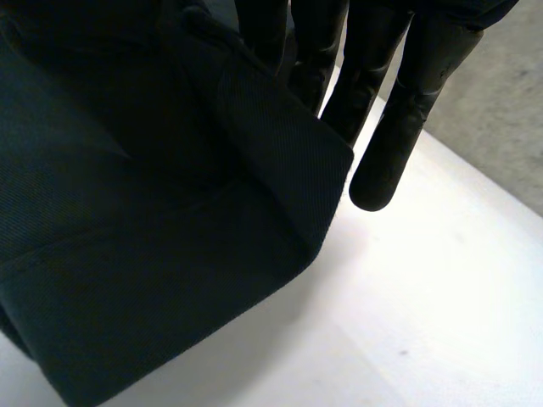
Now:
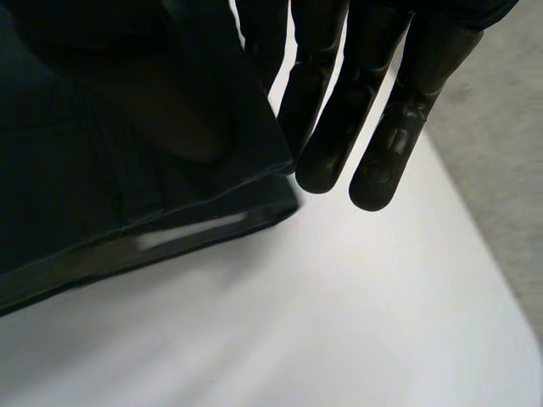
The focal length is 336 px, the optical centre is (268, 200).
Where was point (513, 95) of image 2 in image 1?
out of view
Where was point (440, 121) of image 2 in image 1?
[536, 188]
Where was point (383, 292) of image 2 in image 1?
out of view
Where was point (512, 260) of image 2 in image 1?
out of view
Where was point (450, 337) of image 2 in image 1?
out of view
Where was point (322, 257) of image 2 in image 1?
[529, 380]
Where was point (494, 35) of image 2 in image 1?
out of view
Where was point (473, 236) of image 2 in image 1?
out of view
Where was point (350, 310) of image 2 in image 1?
out of view
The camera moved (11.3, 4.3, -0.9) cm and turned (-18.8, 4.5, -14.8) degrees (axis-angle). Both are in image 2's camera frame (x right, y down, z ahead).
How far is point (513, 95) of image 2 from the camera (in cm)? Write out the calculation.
Match in image 1: out of view, so can't triangulate
Estimated depth ≈ 48.6 cm
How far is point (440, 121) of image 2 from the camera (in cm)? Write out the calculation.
Match in image 1: (536, 188)
Lens distortion: small
Corrected for the turn = (536, 188) rotated by (18.8, -4.5, 14.8) degrees = (511, 144)
Disparity in x = 511 − 440 = 71 px
Pixels from centre = 511 − 268 = 243 px
Depth = (focal length × move right − pixels from centre × move ahead) / disparity = (336 × 11.3 − 243 × (-0.9)) / 71 = (3796.8 − (-218.7)) / 71 = 4015.5 / 71 = 56.6 cm
